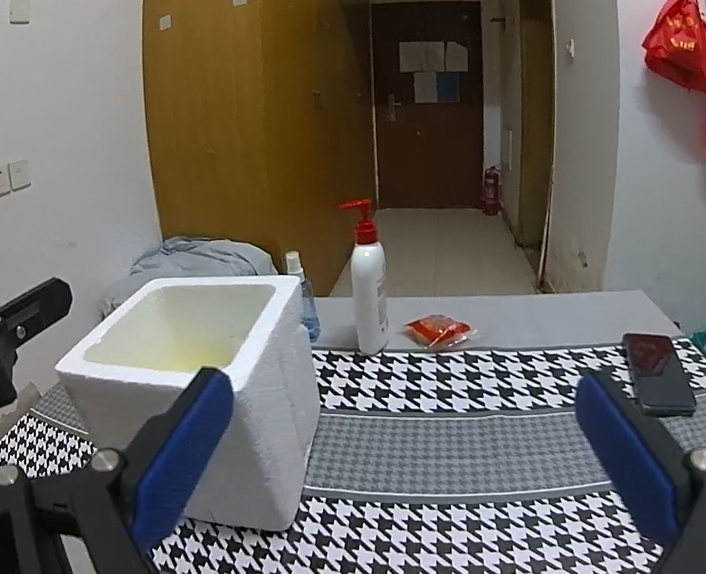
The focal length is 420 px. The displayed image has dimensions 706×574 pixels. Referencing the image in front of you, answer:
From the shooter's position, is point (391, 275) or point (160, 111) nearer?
point (160, 111)

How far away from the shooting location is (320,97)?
6.846 ft

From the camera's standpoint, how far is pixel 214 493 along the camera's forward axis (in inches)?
11.30

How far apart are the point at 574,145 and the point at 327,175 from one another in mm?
1359

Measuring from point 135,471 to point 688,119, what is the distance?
5.393ft

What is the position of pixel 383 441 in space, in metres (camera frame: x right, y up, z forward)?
(0.028, -0.157, 0.401)

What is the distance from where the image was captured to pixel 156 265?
5.071 ft

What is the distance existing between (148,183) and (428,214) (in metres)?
2.719

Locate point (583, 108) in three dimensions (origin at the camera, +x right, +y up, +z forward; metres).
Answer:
(0.943, 0.733, 1.402)

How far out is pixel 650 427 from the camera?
0.073m

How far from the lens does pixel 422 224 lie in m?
3.518

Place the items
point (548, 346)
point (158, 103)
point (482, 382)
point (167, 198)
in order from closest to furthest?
1. point (482, 382)
2. point (548, 346)
3. point (158, 103)
4. point (167, 198)

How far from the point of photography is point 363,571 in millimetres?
267

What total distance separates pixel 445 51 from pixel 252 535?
3.942m

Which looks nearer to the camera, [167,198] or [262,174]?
[262,174]

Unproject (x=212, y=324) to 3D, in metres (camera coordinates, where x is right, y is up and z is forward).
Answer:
(-0.144, -0.040, 0.406)

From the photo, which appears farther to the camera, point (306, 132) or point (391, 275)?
point (391, 275)

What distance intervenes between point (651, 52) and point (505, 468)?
1324mm

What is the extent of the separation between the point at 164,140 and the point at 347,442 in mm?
1597

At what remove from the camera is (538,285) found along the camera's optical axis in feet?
7.378

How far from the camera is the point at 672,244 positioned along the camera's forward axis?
1203 mm

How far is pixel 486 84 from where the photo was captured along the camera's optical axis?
11.023ft

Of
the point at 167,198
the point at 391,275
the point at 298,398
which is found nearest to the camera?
the point at 298,398
